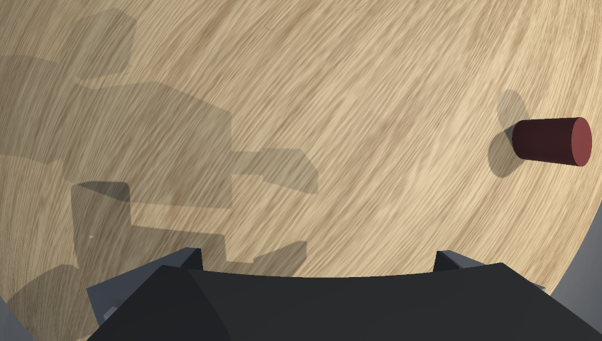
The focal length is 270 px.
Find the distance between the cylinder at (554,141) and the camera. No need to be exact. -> 0.14 m.
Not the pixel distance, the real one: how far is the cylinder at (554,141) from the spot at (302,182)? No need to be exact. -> 0.20 m.
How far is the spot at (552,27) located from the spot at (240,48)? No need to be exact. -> 0.34 m.
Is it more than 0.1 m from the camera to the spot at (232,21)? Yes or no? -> Yes.
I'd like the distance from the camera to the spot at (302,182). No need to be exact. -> 0.20 m.
